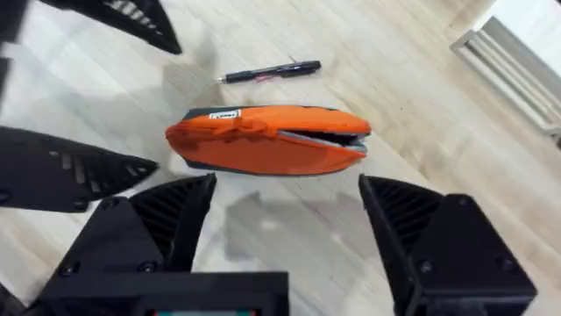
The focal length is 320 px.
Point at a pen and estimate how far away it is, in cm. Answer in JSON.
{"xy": [302, 68], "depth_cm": 42.7}
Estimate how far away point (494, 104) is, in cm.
44.9
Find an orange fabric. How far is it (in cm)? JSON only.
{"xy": [238, 143], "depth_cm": 34.6}
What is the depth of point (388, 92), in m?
0.44
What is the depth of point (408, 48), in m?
0.45
